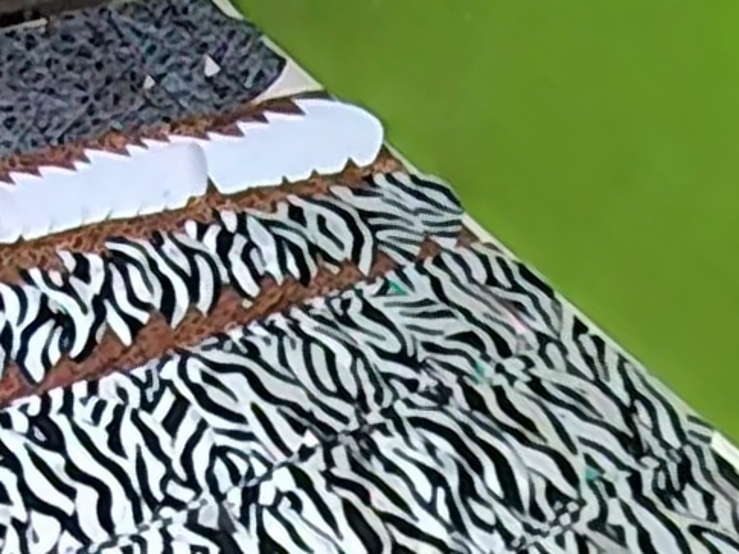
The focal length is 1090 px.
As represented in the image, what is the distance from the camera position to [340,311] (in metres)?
0.836

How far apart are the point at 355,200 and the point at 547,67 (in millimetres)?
197

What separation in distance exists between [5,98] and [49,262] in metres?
0.223

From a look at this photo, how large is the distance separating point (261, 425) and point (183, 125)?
1.162 feet

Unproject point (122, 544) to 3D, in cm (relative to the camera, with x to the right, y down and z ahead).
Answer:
(-15.0, 16.4, 64.7)

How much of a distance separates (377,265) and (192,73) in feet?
1.007

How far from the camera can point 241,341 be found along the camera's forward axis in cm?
79.4

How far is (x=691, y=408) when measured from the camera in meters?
0.825

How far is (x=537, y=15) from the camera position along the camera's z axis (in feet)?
2.752

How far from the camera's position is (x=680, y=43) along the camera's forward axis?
759 mm

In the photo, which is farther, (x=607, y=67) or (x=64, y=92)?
(x=64, y=92)

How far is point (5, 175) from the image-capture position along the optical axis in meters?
0.888

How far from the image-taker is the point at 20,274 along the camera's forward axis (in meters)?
0.807

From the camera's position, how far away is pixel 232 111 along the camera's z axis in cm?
101.7

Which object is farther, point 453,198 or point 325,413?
point 453,198

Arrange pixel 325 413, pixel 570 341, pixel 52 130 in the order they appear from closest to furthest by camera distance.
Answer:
pixel 325 413 → pixel 570 341 → pixel 52 130

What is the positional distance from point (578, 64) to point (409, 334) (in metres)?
0.229

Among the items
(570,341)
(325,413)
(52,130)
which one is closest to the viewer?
(325,413)

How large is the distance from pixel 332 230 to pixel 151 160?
17.2cm

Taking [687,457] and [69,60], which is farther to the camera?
[69,60]

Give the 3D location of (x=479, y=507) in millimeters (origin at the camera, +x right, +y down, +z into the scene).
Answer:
(70, 150, 714)

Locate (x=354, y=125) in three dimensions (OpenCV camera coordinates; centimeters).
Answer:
(-1.5, -13.7, 100.8)

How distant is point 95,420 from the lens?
2.348ft
